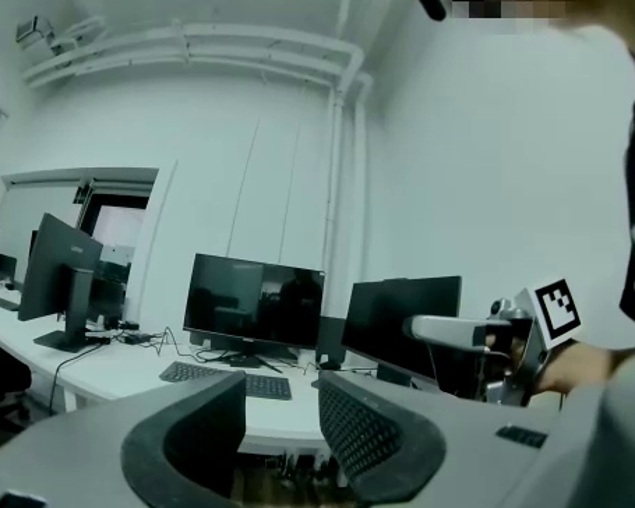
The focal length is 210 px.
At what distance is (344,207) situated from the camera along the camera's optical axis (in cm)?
137.2

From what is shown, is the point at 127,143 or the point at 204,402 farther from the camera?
the point at 127,143

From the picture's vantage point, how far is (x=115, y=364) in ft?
1.430

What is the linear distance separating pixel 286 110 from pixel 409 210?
1164 mm

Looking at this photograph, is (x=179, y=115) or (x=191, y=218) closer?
(x=191, y=218)

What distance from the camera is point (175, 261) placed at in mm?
1034

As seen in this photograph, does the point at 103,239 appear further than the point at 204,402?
Yes

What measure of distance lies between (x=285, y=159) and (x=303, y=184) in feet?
0.735

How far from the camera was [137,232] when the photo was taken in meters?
1.229

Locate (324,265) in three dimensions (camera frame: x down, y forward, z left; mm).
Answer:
(65, 1175, -40)

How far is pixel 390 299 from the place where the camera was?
0.815m

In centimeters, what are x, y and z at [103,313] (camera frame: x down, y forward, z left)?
(30.4, 76.0, 114.1)

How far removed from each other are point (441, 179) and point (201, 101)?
5.751ft

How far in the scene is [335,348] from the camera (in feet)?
3.353

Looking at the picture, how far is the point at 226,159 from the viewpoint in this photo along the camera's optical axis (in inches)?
49.59

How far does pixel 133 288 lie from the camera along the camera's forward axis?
0.913 metres

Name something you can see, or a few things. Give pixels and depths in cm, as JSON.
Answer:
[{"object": "keyboard", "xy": [267, 387], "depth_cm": 59.3}]

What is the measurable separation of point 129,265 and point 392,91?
258.0 centimetres
